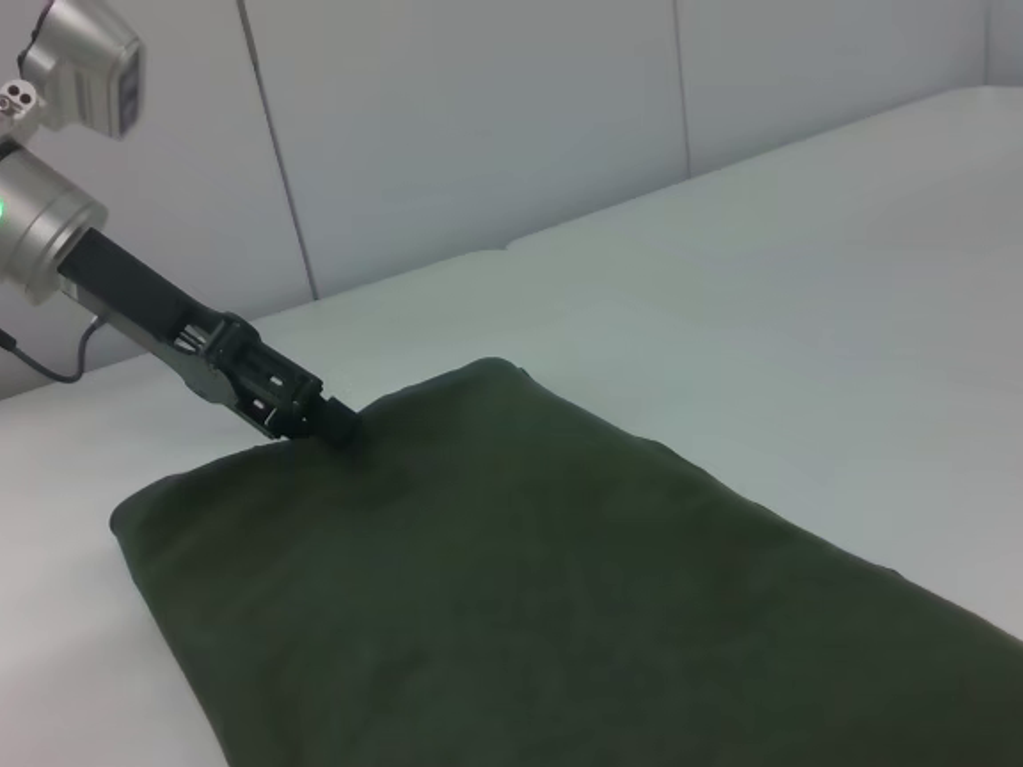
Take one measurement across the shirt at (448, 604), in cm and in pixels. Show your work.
Physical size ≈ 32.5 cm
Endpoints: (148, 604), (952, 604)
Size in the image = 952 − 148 = 804 px
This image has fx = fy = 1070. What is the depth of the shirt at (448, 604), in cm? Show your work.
Distance = focal length × physical size / size in the image = 1070 × 32.5 / 804 = 43.3 cm
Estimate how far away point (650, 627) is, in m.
0.389
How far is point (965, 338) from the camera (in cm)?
57.5
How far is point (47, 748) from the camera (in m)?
0.395
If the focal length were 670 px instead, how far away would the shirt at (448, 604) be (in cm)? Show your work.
Distance = focal length × physical size / size in the image = 670 × 32.5 / 804 = 27.1 cm
